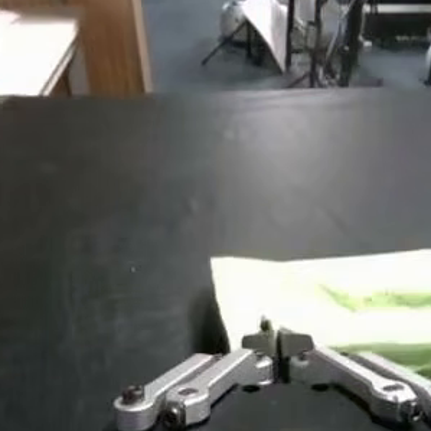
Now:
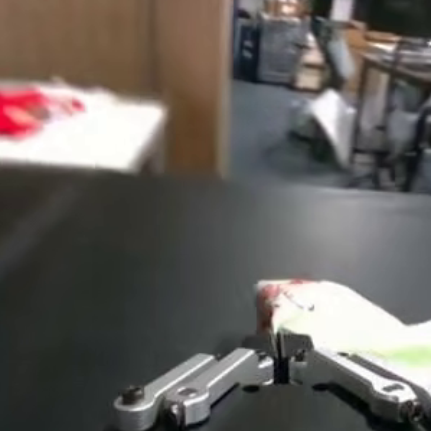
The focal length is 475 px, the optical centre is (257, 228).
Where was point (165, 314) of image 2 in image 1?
[89, 235]
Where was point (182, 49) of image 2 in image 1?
out of view
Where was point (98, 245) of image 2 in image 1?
[15, 177]
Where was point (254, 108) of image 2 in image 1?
[183, 16]
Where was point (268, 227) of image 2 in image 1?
[190, 137]
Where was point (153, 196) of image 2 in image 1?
[69, 120]
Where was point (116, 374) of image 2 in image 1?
[45, 295]
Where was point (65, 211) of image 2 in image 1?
out of view
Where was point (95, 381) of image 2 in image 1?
[26, 305]
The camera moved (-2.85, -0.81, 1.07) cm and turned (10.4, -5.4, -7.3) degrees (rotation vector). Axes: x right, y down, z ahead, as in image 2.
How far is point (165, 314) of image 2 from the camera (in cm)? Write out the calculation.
Same point in image 1: (89, 235)
Lens distortion: small
Corrected for the turn = (89, 235) rotated by (-10.4, 5.4, 7.3) degrees = (131, 302)
Disparity in x = 131 - 165 = -34 px
Pixels from centre = 131 - 257 = -126 px
Depth = (focal length * move right - pixels from centre * move ahead) / disparity = (475 * (-2.85) - (-126) * 1.07) / (-34) = (-1353.75 - (-134.82)) / (-34) = -1218.93 / (-34) = 35.9 cm
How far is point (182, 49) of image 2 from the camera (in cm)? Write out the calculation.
Same point in image 1: out of view, so can't triangulate
Depth by eye ≈ 113.7 cm
